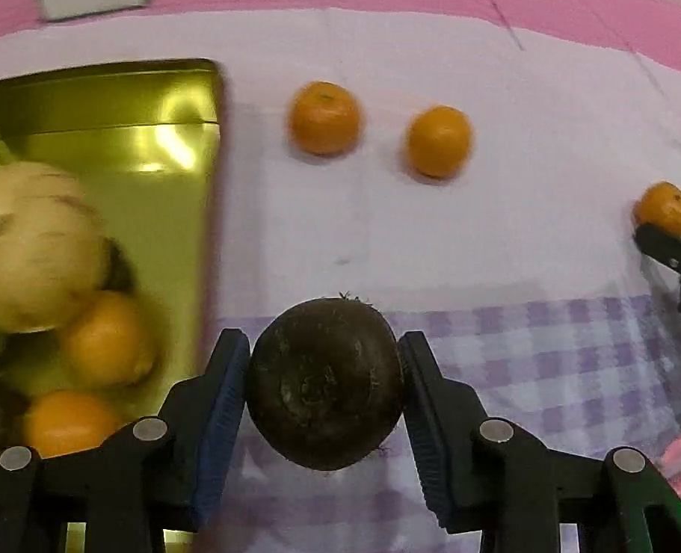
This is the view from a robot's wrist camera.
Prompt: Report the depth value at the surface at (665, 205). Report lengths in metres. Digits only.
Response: 0.221

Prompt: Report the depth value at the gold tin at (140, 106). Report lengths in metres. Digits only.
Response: 0.227

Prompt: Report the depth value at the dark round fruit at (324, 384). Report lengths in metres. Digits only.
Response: 0.102

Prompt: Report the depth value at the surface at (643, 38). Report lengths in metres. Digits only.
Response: 0.363

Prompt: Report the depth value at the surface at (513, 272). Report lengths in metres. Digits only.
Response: 0.223

